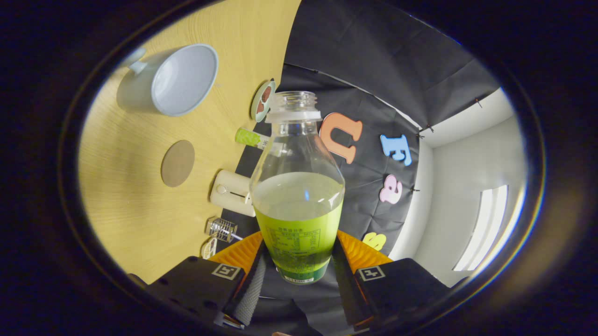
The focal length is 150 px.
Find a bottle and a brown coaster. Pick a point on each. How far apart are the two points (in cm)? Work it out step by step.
Bottle: at (297, 181), depth ~ 8.0 cm
Brown coaster: at (179, 157), depth ~ 25.1 cm
Offset across the image ~ 27.9 cm
Depth offset = 25.1 - 8.0 = 17.1 cm
Straight-line distance = sqrt(offset across the image**2 + depth offset**2) = sqrt(27.9**2 + 17.1**2) = 32.7 cm
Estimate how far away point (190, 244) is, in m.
0.375
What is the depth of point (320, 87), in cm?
82.8
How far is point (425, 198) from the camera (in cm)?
122.0
